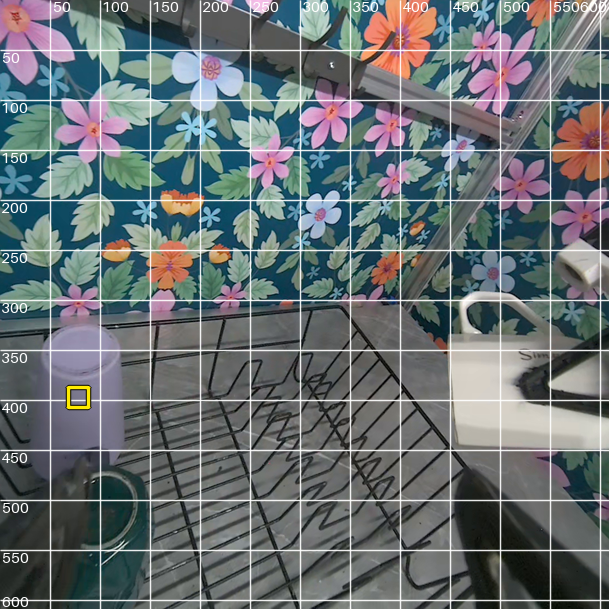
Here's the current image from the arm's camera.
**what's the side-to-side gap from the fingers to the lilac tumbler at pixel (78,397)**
Compared with the fingertips, the lilac tumbler at pixel (78,397) sits off to the side by 0.155m left.

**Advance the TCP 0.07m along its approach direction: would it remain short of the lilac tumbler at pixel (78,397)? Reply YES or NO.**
YES

